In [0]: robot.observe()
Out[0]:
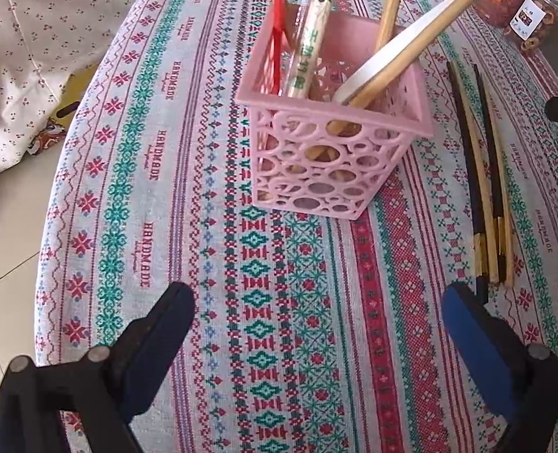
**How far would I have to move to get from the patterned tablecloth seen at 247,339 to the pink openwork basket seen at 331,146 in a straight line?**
~0.114 meters.

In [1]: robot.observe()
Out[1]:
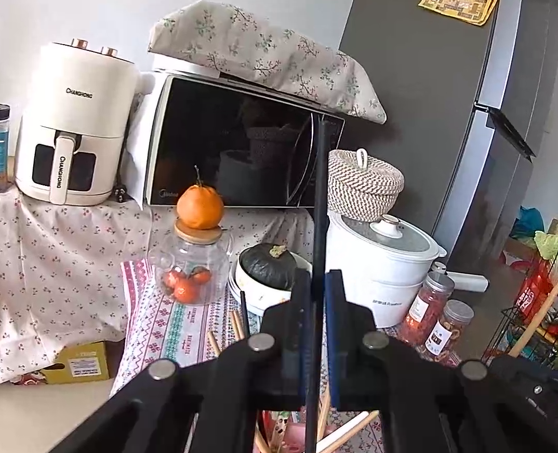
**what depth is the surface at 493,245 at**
~1.076 meters.

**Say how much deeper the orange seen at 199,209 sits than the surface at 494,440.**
~0.465 meters.

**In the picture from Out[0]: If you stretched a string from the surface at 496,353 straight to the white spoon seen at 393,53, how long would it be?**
~0.133 meters.

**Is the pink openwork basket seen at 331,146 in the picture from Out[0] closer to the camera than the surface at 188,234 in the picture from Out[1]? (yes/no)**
Yes.

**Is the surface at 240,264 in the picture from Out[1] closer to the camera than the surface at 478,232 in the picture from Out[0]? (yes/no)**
No.

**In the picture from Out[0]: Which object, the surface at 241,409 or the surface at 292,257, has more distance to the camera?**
The surface at 292,257.

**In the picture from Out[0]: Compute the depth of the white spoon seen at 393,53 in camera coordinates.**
~0.129 meters.

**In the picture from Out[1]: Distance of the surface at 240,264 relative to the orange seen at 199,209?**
~0.126 meters.

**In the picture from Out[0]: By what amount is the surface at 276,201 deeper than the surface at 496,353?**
~0.126 meters.

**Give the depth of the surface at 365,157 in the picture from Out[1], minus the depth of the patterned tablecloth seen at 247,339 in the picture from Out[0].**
0.465 meters.

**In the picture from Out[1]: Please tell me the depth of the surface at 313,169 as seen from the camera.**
~0.780 meters.

